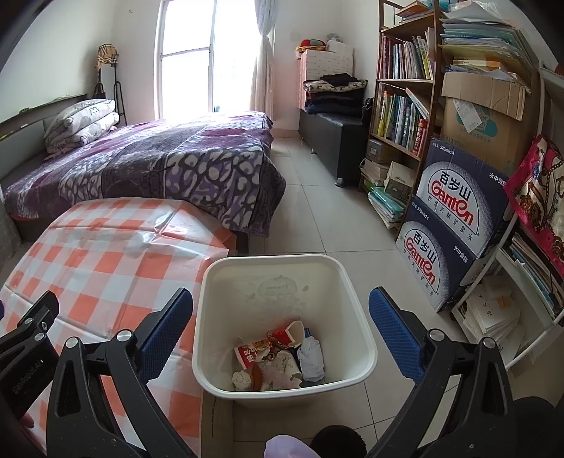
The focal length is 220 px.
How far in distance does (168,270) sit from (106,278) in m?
0.13

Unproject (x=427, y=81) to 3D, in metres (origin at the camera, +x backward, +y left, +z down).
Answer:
(-0.505, -0.521, -0.533)

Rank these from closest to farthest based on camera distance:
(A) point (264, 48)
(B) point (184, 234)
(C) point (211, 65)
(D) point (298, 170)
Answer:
(B) point (184, 234), (D) point (298, 170), (A) point (264, 48), (C) point (211, 65)

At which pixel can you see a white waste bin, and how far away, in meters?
(329, 311), 0.377 meters

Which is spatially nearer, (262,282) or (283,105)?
(262,282)

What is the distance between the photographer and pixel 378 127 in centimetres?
95.7

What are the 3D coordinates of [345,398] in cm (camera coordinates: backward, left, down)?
(-36.6, -14.3, 38.1)

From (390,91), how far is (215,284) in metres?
1.12

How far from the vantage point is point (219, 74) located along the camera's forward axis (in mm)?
1998

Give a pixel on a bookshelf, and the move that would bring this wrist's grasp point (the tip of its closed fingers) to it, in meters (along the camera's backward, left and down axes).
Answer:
(405, 106), offset (-0.615, -0.554, -0.594)

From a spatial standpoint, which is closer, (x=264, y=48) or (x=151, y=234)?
(x=151, y=234)

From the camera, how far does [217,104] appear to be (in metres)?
2.24

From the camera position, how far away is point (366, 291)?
2.087ft

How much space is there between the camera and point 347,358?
11.26 inches

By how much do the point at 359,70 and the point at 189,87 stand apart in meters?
1.92

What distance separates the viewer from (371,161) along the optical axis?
3.435 ft

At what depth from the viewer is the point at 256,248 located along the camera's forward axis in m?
0.78

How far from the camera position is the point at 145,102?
1974mm

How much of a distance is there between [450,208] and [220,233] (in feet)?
2.29
